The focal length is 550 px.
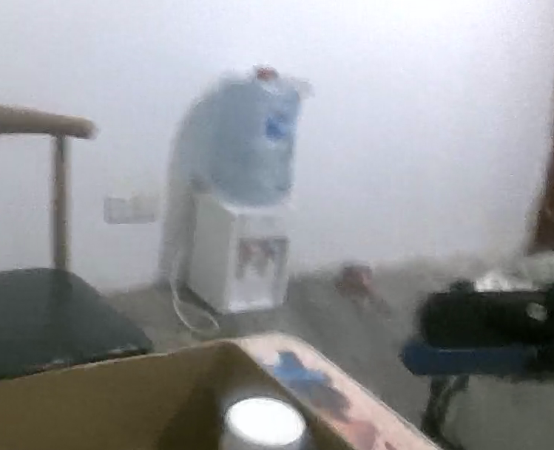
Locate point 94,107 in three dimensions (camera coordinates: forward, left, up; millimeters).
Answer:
(1548, 517, 359)

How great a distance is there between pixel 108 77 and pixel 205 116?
344 mm

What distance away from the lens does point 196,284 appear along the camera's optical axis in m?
1.830

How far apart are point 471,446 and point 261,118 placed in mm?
1119

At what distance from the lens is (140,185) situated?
1707 mm

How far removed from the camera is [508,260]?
2.992 meters

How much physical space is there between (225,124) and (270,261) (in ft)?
1.492

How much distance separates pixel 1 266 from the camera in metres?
1.532

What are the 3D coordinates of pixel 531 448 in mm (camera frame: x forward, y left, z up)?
(701, -385, -296)

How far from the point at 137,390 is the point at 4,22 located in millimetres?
1323

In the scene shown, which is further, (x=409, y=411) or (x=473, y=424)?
(x=409, y=411)

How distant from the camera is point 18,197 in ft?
4.940

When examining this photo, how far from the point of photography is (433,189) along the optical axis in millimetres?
2420

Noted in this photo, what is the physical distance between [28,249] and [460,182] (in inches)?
74.64

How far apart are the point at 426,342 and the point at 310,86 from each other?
1.647 meters

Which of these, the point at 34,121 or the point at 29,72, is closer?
the point at 34,121

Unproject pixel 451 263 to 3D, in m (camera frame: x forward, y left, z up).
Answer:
(2.650, -0.866, -0.159)

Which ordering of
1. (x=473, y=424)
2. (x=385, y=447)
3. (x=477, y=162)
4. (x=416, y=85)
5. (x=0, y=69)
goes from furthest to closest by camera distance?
(x=477, y=162) → (x=416, y=85) → (x=0, y=69) → (x=473, y=424) → (x=385, y=447)

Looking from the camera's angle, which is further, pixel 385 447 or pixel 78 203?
pixel 78 203

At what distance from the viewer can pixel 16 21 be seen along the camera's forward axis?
1343 millimetres

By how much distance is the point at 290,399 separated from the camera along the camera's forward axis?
0.360 meters

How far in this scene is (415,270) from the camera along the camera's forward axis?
8.147ft

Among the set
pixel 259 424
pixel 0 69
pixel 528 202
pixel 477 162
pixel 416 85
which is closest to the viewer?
pixel 259 424
